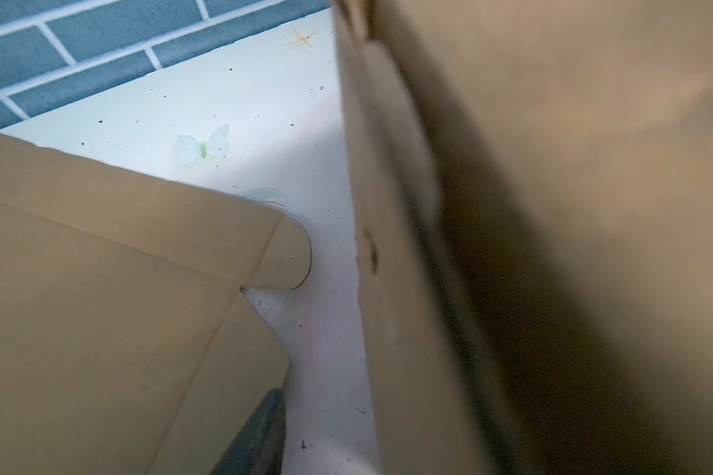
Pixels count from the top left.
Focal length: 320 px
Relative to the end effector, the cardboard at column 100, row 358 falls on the left.
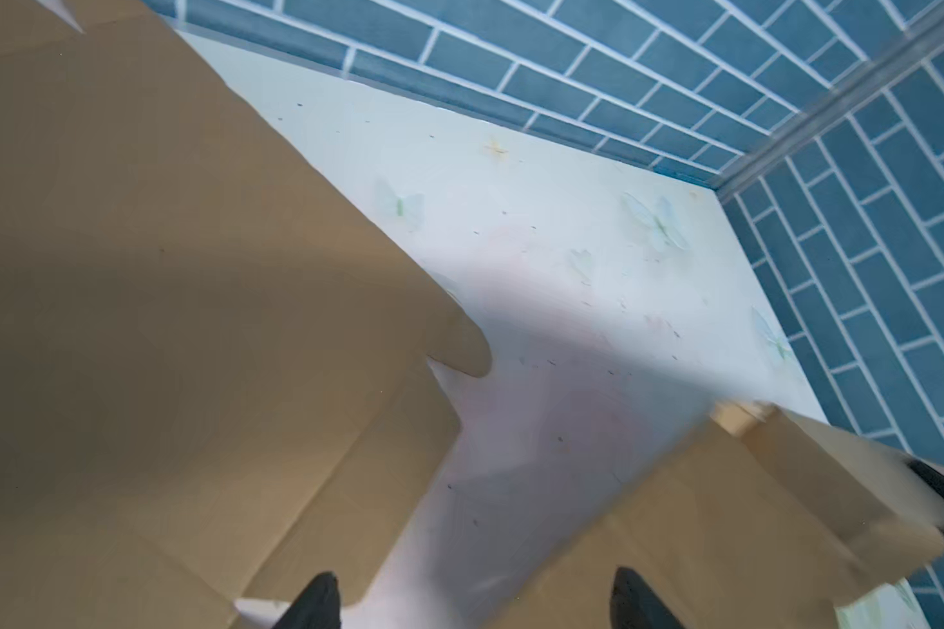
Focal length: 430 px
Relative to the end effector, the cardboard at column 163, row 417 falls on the left.
